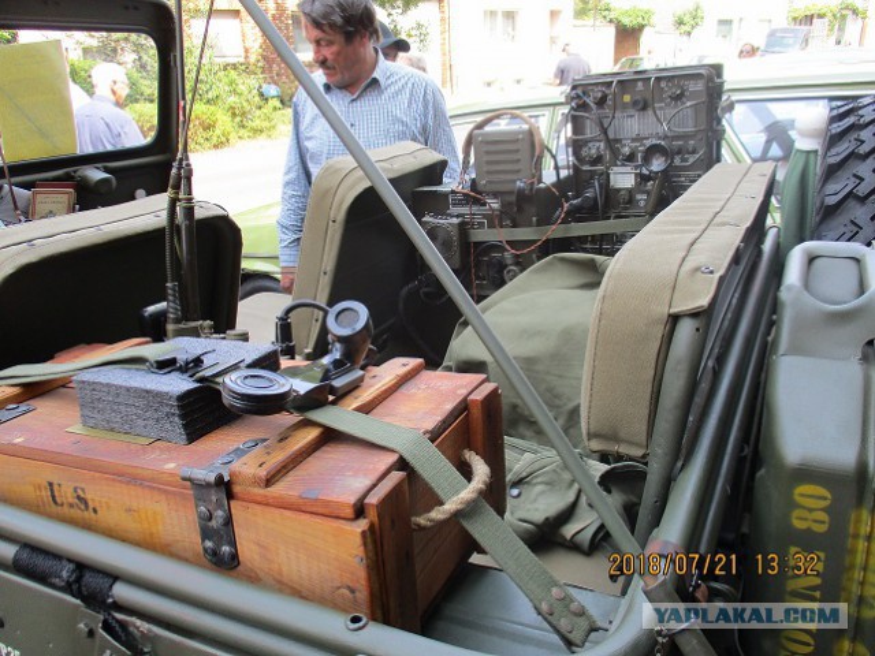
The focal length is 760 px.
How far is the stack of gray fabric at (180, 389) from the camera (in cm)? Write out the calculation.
Endpoints: (83, 426), (279, 355)
Physical size ≈ 34.9 cm
Size in pixels = sqrt((279 - 83)^2 + (426 - 355)^2) = 208 px
Depth = focal length * physical size / size in pixels = 760 * 34.9 / 208 = 127.5 cm
